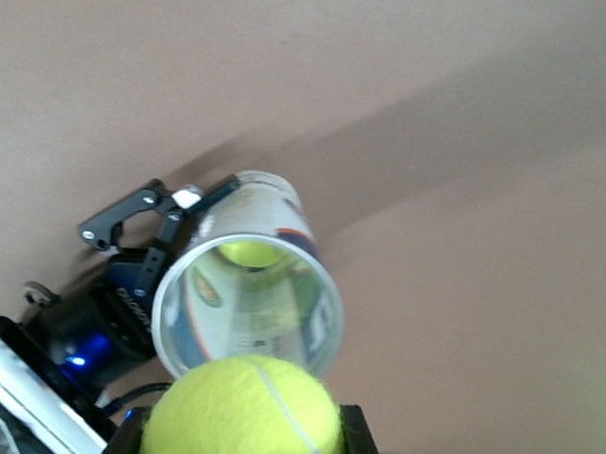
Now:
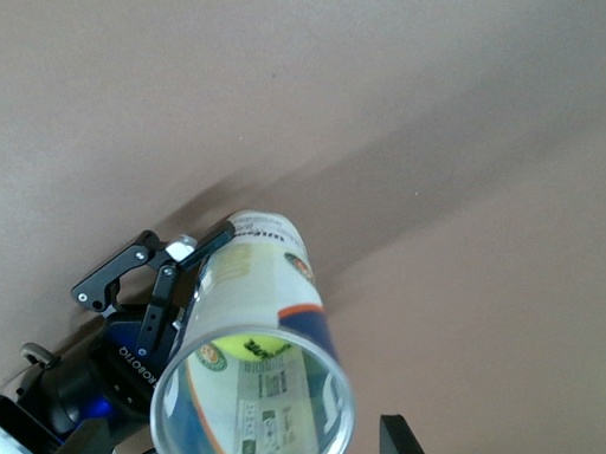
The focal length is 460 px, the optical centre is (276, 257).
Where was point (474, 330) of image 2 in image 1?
[456, 305]
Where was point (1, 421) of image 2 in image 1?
[6, 338]
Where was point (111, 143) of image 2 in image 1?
[123, 96]
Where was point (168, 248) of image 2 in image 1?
[175, 195]
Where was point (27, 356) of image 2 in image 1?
[28, 296]
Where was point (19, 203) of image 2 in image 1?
[30, 149]
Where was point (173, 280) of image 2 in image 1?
[177, 226]
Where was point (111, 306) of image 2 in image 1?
[115, 248]
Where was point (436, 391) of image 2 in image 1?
[416, 363]
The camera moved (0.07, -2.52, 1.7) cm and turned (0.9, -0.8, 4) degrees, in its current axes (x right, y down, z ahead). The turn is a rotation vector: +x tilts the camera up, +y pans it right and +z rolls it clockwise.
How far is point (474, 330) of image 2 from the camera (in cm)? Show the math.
In image 1: (456, 305)
Lens distortion: small
Without the rotation = (456, 305) rotated by (-0.9, 0.8, -4) degrees = (467, 300)
Parallax in y = 300 - 330 = -30 px
Pixels from centre = 300 - 257 = 43 px
Depth = (focal length · move down - pixels from centre · move ahead) / parallax = (460 · (-2.52) - 43 · 1.7) / (-30) = (-1159.2 - 73.1) / (-30) = -1232.3 / (-30) = 41.1 cm
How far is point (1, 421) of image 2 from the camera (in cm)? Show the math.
In image 1: (6, 338)
Lens distortion: small
Without the rotation = (6, 338) rotated by (-0.9, 0.8, -4) degrees = (20, 363)
Parallax in y = 363 - 421 = -58 px
Pixels from centre = 363 - 257 = 106 px
Depth = (focal length · move down - pixels from centre · move ahead) / parallax = (460 · (-2.52) - 106 · 1.7) / (-58) = (-1159.2 - 180.2) / (-58) = -1339.4 / (-58) = 23.1 cm
